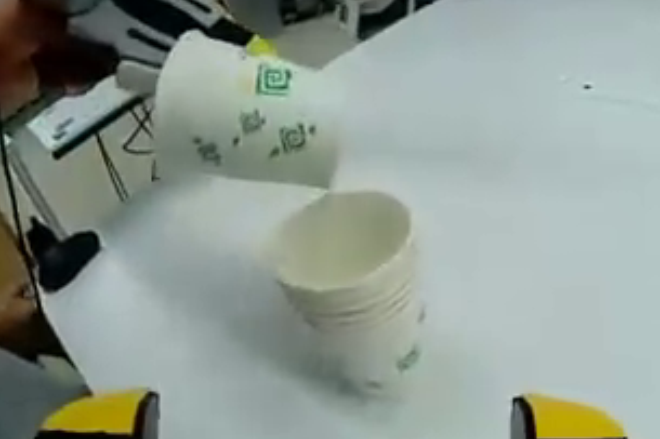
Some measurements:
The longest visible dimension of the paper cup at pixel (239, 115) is 82 mm.
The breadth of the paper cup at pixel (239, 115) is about 56 mm.
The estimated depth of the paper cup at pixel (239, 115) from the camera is 195 mm.
